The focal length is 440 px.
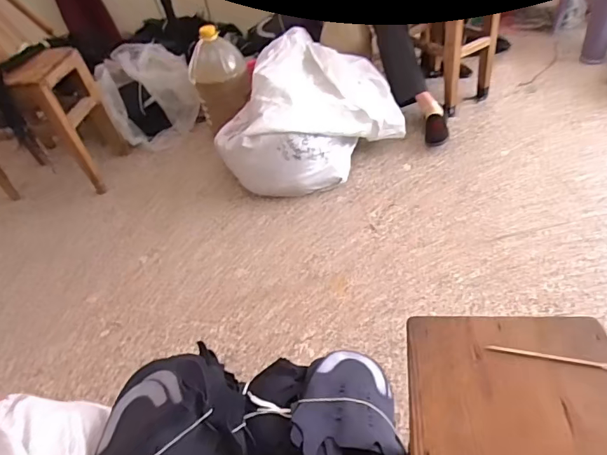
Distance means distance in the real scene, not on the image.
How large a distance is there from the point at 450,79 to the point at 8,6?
1.626 meters

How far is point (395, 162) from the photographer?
1457 mm

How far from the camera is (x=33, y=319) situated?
3.806 ft

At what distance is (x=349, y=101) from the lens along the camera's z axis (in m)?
1.371

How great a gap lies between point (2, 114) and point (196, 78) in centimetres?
55.7

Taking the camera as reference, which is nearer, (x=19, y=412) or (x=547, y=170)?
(x=19, y=412)

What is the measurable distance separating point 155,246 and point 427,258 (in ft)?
2.495

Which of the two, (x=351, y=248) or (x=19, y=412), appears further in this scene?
(x=351, y=248)

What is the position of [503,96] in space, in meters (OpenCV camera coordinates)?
(0.782, -0.512, 1.671)

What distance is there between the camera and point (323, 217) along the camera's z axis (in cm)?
131.7

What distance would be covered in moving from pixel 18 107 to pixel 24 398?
2.907ft

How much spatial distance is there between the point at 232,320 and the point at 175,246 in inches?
12.77

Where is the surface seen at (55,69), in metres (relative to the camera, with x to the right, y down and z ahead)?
(-0.700, -0.449, 1.323)

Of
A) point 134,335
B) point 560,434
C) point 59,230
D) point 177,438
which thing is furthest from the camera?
point 59,230

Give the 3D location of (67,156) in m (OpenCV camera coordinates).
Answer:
(-0.776, -0.236, 1.535)

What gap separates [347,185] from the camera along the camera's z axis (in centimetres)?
138.9

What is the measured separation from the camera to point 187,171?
1.590 meters

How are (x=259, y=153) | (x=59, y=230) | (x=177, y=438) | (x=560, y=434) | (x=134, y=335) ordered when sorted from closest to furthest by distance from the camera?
(x=560, y=434), (x=177, y=438), (x=134, y=335), (x=259, y=153), (x=59, y=230)

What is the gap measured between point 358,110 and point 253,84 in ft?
1.121

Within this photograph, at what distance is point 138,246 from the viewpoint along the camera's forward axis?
130.2 centimetres

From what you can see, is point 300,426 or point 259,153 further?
point 259,153

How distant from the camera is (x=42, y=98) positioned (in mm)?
1294

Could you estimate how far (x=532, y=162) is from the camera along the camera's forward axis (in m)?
1.343
